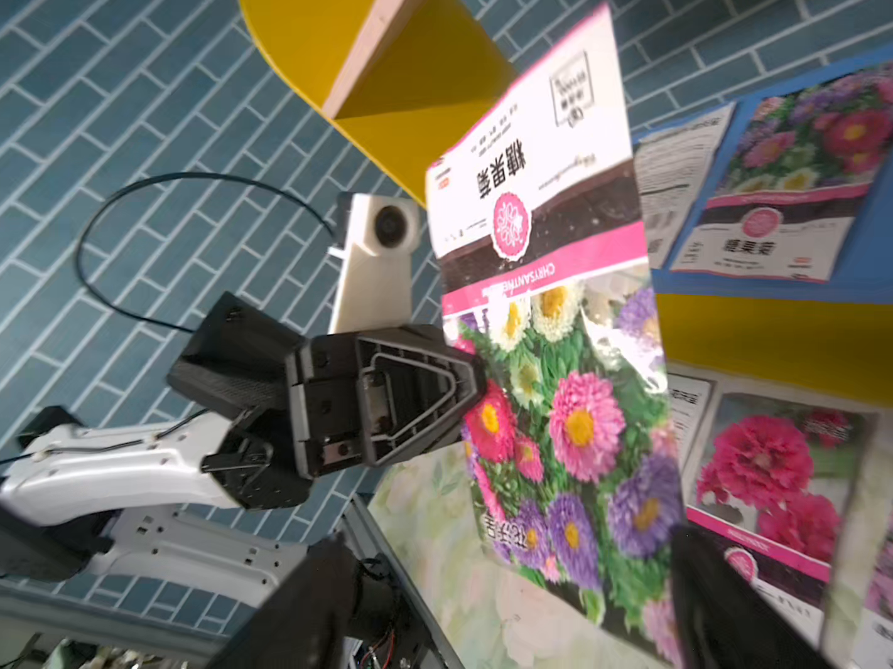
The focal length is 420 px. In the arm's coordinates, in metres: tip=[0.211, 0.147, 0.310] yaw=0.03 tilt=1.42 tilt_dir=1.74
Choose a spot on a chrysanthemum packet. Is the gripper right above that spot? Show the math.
Chrysanthemum packet: at (536, 218)
Where the gripper would land: (646, 627)
Gap right in the picture ≈ 0.029 m, after correcting for the viewing angle (in raw pixels, the point is left of the landing spot)
Gap up in the picture ≈ 0.092 m
Picture right, in the arm's axes = (cos(yaw), sin(yaw)) = (cos(0.03), sin(0.03)) = (1.000, 0.030)
Picture up, in the arm's axes = (-sin(yaw), cos(yaw)) = (-0.030, 1.000)
Move = gap right × picture right + gap up × picture up = 0.029 × (1.000, 0.030) + 0.092 × (-0.030, 1.000) = (0.026, 0.093) m
Target = tip + move = (0.211, 0.147) + (0.026, 0.093) = (0.237, 0.240) m
Distance to move = √(0.026² + 0.093²) = 0.097 m
Lined up (within 0.02 m)? 0.097 ≥ 0.02, so no
